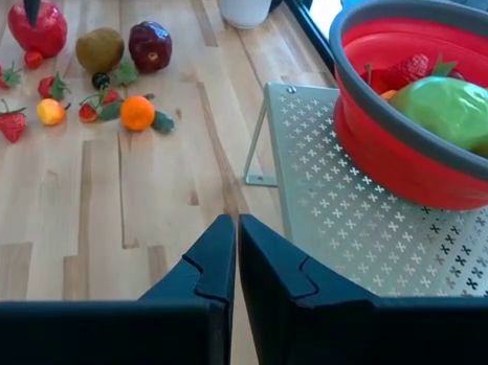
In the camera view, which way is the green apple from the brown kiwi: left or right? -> right
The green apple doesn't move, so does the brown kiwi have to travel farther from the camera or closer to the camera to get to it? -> closer
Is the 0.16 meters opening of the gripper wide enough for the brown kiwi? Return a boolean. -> true
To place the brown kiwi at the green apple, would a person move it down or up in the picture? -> down
